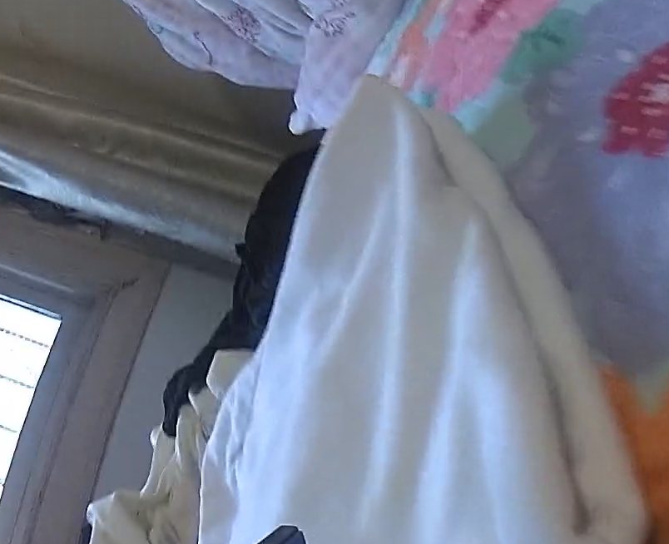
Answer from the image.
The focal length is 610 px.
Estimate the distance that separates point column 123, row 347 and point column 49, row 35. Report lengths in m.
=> 0.86 m
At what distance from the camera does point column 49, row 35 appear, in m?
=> 1.43 m
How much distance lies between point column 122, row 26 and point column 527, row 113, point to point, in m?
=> 1.40 m
